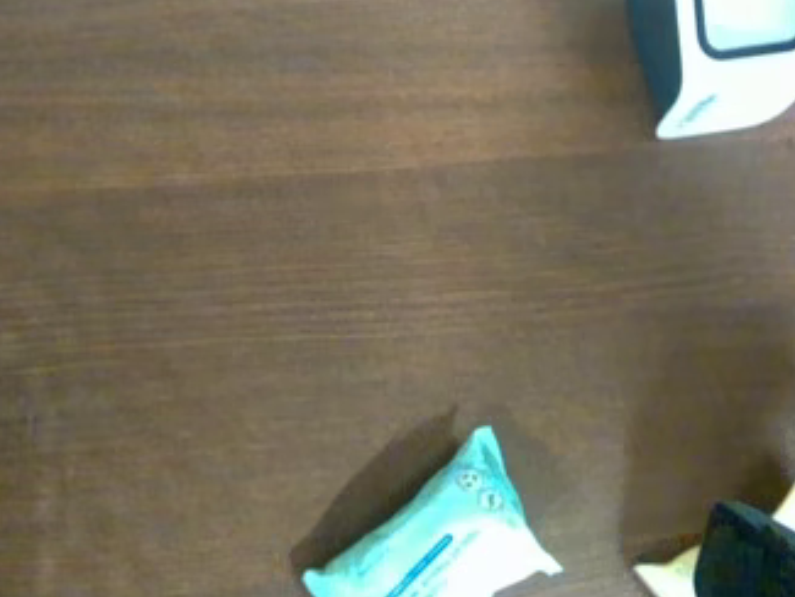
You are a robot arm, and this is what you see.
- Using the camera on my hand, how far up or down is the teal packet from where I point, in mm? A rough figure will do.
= down: 260
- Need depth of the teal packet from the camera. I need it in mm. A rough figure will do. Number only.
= 416
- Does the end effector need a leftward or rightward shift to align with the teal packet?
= right
